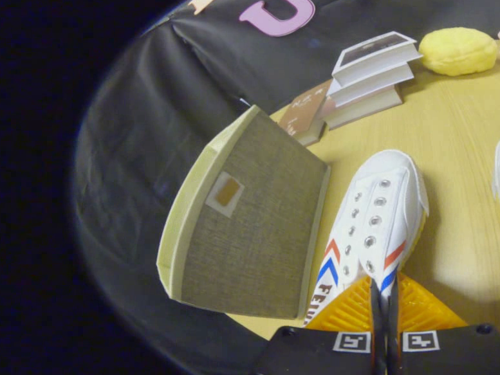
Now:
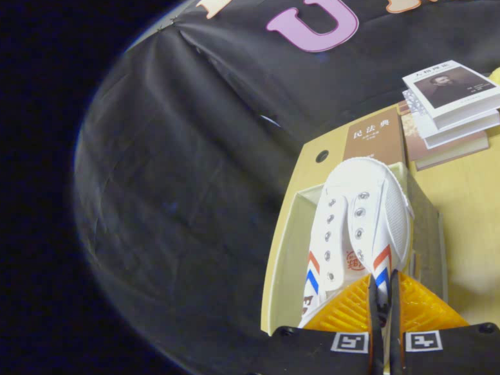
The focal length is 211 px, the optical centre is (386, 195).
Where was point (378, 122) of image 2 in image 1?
[315, 91]
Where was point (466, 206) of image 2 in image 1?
[355, 162]
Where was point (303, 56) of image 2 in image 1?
[269, 41]
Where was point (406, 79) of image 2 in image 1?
[344, 51]
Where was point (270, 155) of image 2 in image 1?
hidden
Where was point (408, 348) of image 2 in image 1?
on the gripper
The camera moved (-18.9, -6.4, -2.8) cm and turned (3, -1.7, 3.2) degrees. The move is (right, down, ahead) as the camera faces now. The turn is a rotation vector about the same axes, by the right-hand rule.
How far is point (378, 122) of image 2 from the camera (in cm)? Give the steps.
Same point in image 1: (315, 91)
Lens distortion: too large to triangulate
Depth ≈ 56.3 cm
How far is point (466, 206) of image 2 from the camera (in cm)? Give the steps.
Same point in image 1: (355, 162)
Lens distortion: too large to triangulate
Depth ≈ 36.5 cm
